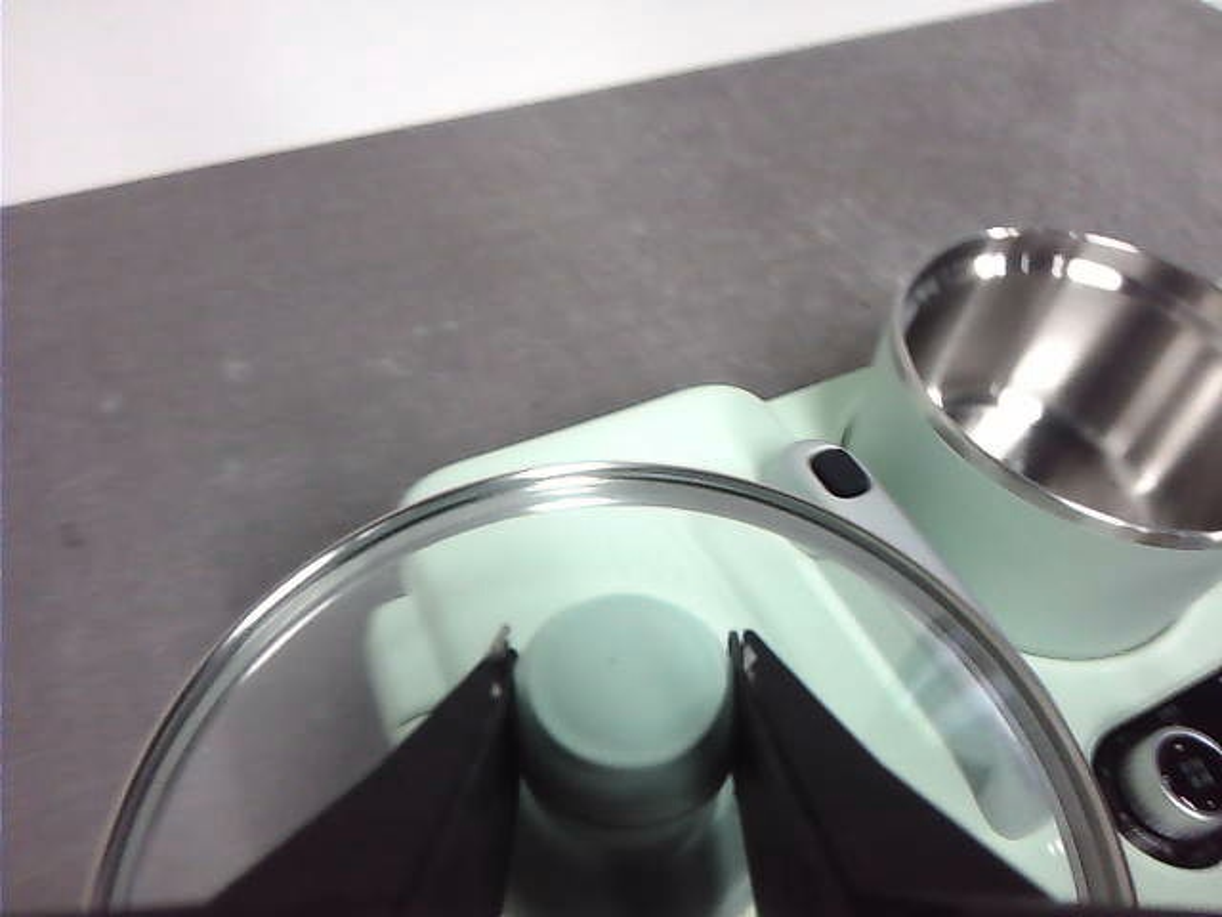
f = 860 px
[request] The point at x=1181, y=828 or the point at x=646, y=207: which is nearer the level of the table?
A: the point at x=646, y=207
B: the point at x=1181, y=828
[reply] A
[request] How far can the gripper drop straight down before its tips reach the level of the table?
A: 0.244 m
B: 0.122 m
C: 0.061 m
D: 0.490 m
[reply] A
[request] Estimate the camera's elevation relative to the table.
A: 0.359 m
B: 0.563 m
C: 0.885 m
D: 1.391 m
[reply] A
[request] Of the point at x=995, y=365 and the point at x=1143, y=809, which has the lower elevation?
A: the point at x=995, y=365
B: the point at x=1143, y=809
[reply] B
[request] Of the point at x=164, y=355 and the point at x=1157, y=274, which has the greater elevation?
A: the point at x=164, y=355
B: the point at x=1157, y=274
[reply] B
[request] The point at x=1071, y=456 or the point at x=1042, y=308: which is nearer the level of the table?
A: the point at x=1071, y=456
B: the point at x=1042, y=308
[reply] A
